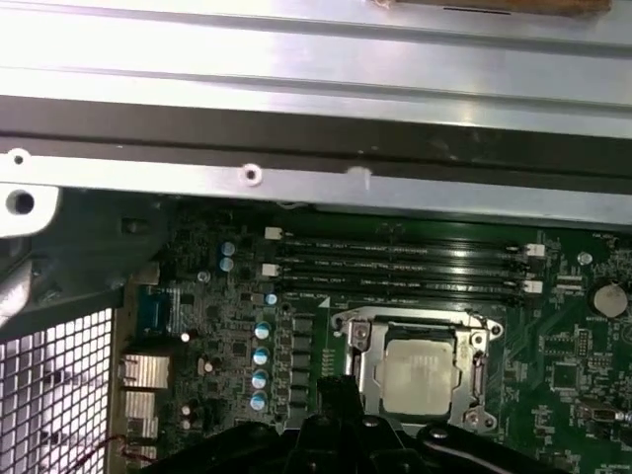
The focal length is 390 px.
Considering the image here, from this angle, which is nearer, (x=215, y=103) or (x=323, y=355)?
(x=323, y=355)

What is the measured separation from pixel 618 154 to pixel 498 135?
26 mm

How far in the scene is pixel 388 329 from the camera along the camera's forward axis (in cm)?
22.7

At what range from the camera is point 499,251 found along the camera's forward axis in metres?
0.231

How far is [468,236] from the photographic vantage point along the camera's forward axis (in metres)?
0.232

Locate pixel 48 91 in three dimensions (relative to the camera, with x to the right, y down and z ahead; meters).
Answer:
(-0.173, -0.098, 0.253)

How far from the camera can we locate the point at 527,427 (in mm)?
234

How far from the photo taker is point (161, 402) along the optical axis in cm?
21.6

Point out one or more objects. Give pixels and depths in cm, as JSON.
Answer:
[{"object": "motherboard socket", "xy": [421, 369], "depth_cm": 22.5}]

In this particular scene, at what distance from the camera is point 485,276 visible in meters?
0.231

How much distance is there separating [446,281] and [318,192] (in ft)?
0.560

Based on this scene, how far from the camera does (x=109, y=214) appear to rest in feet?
0.427

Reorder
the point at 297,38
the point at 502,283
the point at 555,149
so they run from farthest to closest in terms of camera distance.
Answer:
the point at 297,38
the point at 502,283
the point at 555,149

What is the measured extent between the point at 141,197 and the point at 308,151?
96mm

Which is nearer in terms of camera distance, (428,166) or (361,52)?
(428,166)

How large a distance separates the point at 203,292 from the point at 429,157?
0.592ft

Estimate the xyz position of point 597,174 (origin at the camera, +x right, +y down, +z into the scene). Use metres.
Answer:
(0.061, -0.014, 0.083)

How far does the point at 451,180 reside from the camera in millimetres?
84
